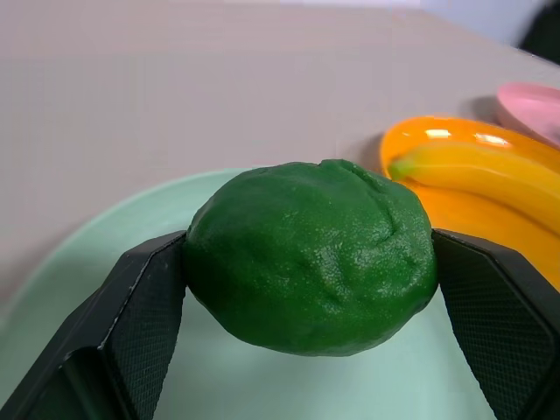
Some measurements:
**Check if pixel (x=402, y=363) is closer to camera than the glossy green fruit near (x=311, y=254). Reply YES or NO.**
NO.

